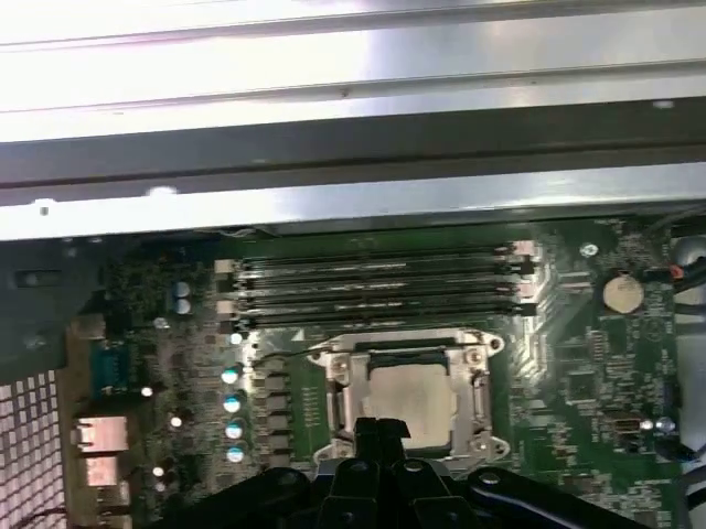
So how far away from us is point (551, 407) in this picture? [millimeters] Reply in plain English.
From the viewpoint of this photo, point (551, 407) is 233 millimeters away.
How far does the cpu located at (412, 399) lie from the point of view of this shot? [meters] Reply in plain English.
From the viewpoint of this photo, the cpu located at (412, 399) is 0.226 meters away.
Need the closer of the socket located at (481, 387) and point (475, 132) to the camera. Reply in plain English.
For the socket located at (481, 387) versus point (475, 132), closer to the camera is point (475, 132).
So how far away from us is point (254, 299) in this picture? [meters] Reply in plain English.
Point (254, 299) is at a depth of 0.232 meters.
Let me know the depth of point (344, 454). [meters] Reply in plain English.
Point (344, 454) appears at a camera distance of 0.229 meters.
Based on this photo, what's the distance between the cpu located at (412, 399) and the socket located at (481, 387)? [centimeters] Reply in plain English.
The cpu located at (412, 399) and the socket located at (481, 387) sit about 3.7 centimeters from each other.
